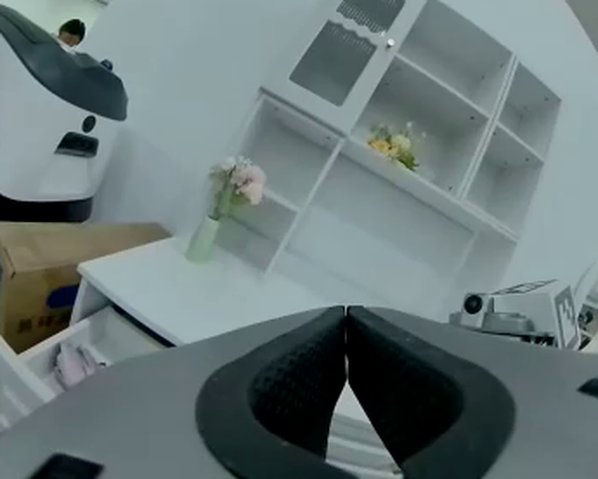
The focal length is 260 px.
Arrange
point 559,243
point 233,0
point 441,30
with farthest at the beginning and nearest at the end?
1. point 559,243
2. point 233,0
3. point 441,30

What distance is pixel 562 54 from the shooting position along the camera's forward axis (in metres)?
0.793

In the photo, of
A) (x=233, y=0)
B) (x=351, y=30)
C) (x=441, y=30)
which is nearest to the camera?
(x=351, y=30)

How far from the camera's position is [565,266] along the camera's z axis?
1.015 metres

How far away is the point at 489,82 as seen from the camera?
75.6 cm

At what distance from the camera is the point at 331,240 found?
1.029 metres

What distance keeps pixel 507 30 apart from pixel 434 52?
21.26 inches

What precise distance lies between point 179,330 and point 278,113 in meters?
0.705

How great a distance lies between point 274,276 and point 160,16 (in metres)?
1.284

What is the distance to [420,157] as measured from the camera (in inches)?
36.69

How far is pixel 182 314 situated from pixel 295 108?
2.010 feet

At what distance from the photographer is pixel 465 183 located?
735 millimetres

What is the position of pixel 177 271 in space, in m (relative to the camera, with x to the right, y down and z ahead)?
(-0.294, 0.084, 0.636)

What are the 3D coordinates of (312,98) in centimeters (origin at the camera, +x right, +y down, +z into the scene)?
(3.2, -41.6, 70.0)

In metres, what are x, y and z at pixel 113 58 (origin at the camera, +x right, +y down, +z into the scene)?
(-0.931, -0.798, 0.955)

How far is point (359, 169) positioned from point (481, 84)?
67.8 cm

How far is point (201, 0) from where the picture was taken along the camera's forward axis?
2.876 feet

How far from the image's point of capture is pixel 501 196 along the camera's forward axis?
89.0cm

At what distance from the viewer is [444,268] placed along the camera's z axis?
102.5 centimetres

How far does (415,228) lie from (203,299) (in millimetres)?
817

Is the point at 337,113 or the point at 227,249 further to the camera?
the point at 227,249

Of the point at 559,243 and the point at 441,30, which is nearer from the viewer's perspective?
the point at 441,30

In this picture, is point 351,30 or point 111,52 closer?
point 351,30
